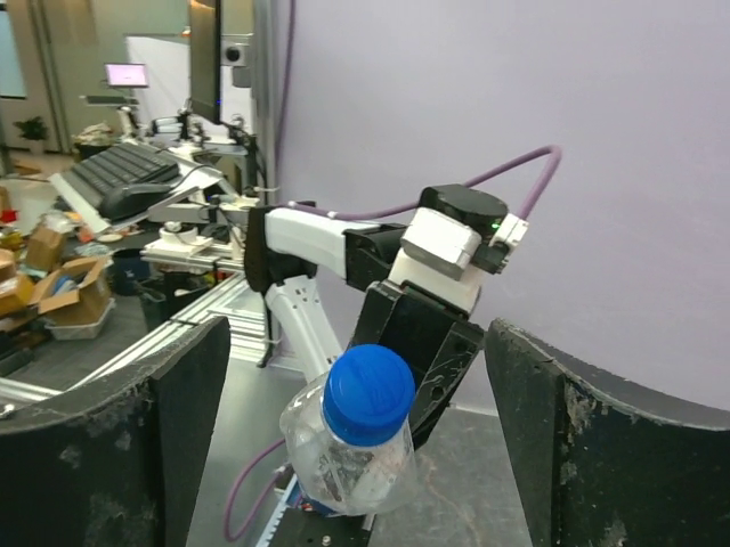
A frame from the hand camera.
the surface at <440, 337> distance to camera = 29.0cm
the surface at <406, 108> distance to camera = 71.8cm
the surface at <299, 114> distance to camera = 76.8cm
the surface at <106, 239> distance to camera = 331.4cm
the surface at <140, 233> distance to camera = 331.5cm
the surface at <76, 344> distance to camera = 239.8cm
